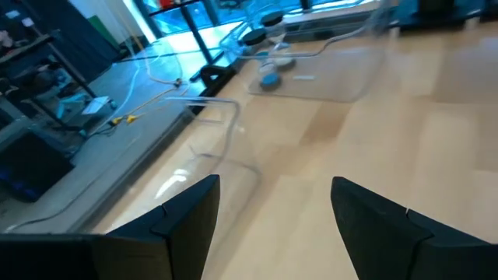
<question>Is the black round cap at pixel (254, 37) inside 7 inches of the manipulator's finger tips? True or false?</question>
<answer>False.</answer>
